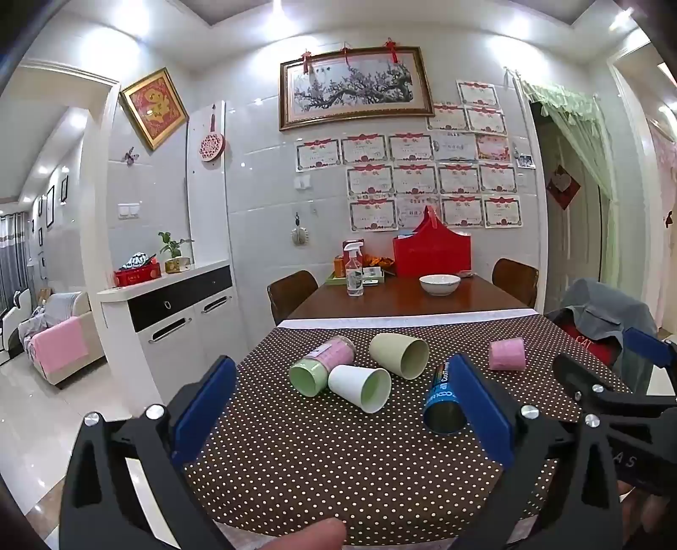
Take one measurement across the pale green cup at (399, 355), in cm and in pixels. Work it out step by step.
Actual size ~ 12.1 cm
Opposite edges: (368, 346), (427, 363)
Size in the image = sqrt((427 - 368)**2 + (363 - 346)**2) = 61 px
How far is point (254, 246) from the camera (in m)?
1.65
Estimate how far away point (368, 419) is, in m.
0.36
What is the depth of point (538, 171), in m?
1.22
